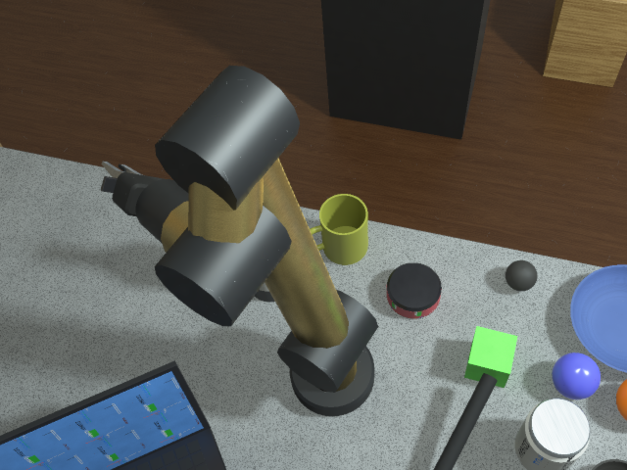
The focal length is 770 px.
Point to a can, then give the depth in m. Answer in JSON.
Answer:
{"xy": [413, 290], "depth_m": 1.192}

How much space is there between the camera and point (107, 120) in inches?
101.30

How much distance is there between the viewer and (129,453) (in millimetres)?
1088

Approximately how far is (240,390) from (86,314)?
0.287m

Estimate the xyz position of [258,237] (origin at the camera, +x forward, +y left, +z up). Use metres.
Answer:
(0.757, 0.054, -0.002)

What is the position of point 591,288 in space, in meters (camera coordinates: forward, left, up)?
(1.189, -0.429, -0.083)

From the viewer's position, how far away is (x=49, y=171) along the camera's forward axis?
4.588 feet

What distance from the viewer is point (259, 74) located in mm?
723

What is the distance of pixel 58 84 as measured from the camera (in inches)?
105.09

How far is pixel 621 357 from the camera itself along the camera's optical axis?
3.753 feet

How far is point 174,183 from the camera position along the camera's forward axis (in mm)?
874

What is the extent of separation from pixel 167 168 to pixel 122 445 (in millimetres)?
487

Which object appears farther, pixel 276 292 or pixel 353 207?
pixel 353 207

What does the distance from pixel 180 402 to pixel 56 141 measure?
5.646ft

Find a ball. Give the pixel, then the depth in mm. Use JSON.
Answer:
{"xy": [576, 376], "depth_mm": 1076}

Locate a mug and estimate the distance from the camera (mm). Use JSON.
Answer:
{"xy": [343, 220], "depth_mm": 1280}

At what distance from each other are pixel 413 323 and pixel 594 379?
27.5 cm

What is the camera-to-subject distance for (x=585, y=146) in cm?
239.5

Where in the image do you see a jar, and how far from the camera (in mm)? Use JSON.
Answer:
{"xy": [553, 436], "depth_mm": 990}
